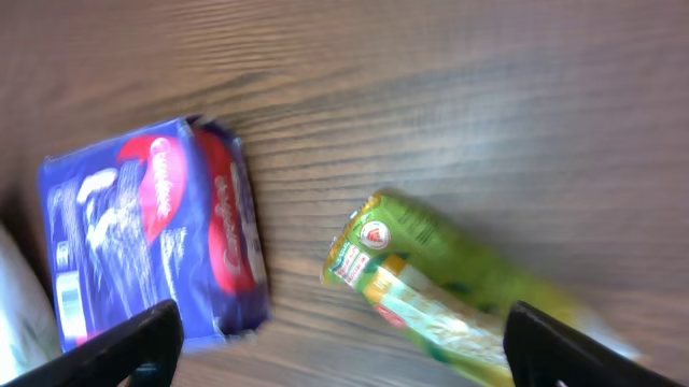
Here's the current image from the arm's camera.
Prompt: Scanning the image like a line of Arabic text, which would you come to first, the green packet at (436,281) or the purple pack?
Response: the green packet

Prompt: Which way do you tap the purple pack, left or right in this view, to open the gap between it and the green packet at (436,281)?
Response: left

